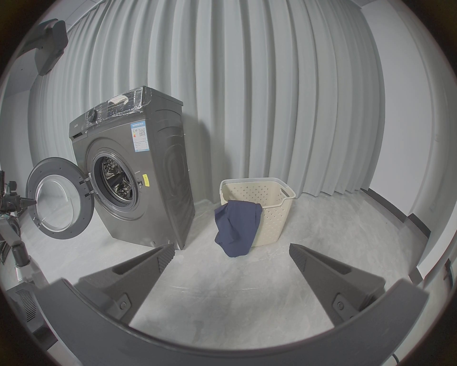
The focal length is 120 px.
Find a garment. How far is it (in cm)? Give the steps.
Position in the image: (237, 219)
Opposite edges: (217, 227), (256, 230)
Apparent size = √((256 − 217)² + (230 − 227)²) = 39 px
True size ≈ 18.2 cm
Depth = focal length × true size ÷ apparent size = 120 × 18.2 ÷ 39 = 56.0 cm
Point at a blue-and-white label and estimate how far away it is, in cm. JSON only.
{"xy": [138, 127], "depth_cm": 35.9}
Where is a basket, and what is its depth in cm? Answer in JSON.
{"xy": [270, 192], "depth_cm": 80.1}
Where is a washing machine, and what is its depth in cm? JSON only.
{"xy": [131, 173], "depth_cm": 44.7}
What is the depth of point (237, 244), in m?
0.568
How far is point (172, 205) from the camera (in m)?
0.571
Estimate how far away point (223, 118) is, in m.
0.880
